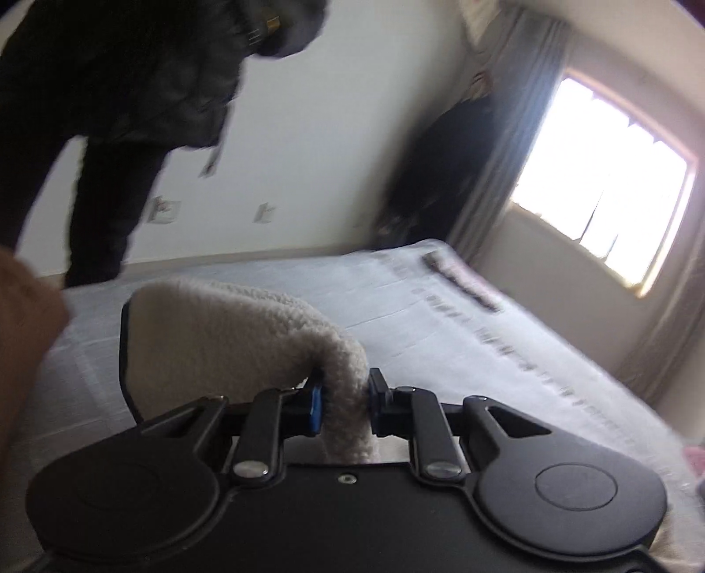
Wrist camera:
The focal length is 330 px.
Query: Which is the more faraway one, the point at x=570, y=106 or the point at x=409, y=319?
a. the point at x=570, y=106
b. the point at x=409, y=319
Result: a. the point at x=570, y=106
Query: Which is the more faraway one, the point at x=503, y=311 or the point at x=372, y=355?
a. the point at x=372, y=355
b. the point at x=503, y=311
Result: b. the point at x=503, y=311
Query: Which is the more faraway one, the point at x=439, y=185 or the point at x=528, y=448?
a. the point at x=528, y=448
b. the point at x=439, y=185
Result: b. the point at x=439, y=185
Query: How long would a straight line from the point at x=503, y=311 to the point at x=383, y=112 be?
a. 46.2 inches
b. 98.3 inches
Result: a. 46.2 inches
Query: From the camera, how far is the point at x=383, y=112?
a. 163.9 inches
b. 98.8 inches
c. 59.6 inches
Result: c. 59.6 inches
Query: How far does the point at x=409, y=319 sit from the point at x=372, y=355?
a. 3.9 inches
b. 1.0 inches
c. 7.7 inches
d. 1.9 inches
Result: c. 7.7 inches
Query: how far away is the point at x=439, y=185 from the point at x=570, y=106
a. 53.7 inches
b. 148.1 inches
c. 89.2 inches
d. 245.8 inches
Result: a. 53.7 inches
